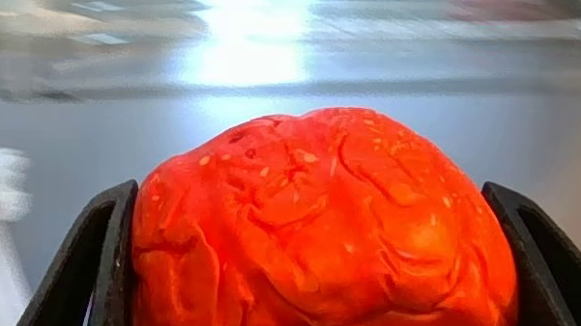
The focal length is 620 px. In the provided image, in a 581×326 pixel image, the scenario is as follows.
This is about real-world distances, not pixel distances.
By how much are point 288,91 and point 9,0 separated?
26.1cm

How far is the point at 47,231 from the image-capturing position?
2.134ft

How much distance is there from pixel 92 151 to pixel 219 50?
0.160 meters

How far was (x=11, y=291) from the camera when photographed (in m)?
0.825

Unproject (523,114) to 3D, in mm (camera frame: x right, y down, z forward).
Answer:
(232, -48, 652)

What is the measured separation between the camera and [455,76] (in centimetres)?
61.0

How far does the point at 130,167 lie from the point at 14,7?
17.6 centimetres

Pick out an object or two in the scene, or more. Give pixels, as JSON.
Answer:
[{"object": "wrinkled red pepper", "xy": [317, 299]}]

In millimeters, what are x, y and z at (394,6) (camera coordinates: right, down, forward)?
(86, -133, 554)

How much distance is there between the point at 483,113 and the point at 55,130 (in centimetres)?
41.4

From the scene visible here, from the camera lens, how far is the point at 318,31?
558 mm

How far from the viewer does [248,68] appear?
0.569 meters

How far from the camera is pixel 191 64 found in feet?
1.823

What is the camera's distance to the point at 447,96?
623 mm

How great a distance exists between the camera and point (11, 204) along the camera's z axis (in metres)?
0.621
